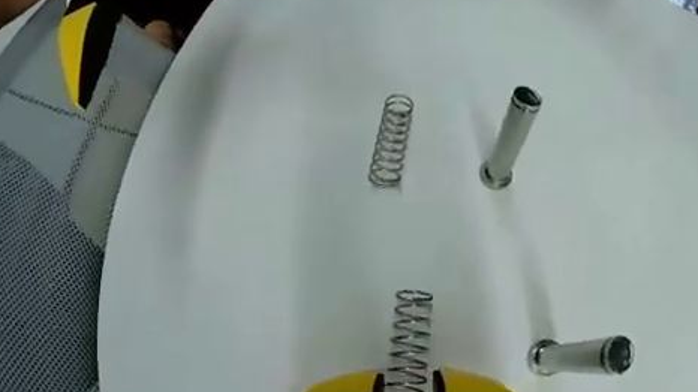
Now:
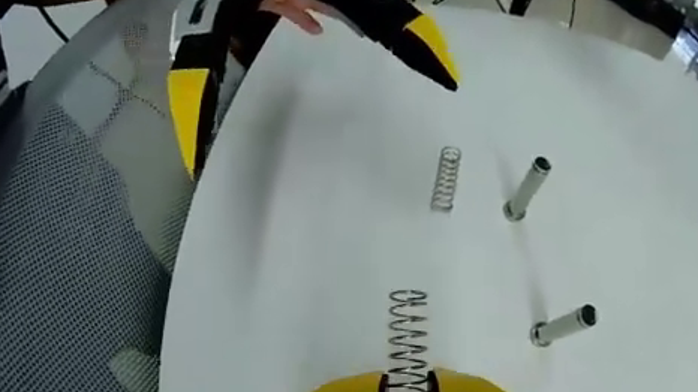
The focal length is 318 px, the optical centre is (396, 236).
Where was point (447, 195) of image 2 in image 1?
[393, 162]
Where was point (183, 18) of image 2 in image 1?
moved
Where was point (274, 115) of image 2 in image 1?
[196, 97]
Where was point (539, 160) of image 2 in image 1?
[521, 92]
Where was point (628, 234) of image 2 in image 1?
[654, 193]
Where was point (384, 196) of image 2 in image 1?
[312, 174]
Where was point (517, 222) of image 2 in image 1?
[501, 189]
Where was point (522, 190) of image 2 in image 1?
[502, 143]
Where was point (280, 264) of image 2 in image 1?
[194, 279]
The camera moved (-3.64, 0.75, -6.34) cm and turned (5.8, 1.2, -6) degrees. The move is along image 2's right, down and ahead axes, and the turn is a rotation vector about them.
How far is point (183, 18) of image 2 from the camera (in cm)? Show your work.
Same point in image 1: it moved, so can't triangulate
Depth by eye ≈ 10.4 cm
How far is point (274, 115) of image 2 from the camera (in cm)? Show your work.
Same point in image 1: (196, 97)
Lens distortion: too large to triangulate
Depth by eye ≈ 26.8 cm
